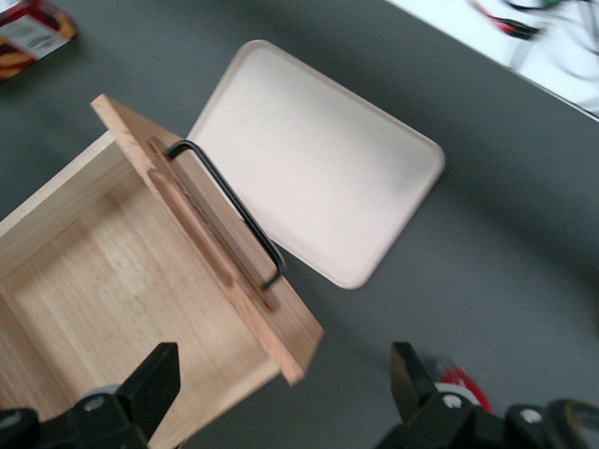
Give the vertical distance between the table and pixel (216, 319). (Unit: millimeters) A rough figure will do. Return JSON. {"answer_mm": 233}
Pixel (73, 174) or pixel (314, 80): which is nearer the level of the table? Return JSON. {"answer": "pixel (314, 80)"}
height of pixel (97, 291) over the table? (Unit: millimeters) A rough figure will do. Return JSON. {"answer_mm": 226}
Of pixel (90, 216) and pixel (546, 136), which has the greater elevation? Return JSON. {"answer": "pixel (90, 216)"}
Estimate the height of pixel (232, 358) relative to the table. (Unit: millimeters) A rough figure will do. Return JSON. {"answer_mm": 237}
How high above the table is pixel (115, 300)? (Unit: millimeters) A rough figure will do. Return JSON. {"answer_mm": 227}
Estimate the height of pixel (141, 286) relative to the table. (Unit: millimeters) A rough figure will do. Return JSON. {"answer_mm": 227}
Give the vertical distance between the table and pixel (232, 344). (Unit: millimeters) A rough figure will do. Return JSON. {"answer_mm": 235}
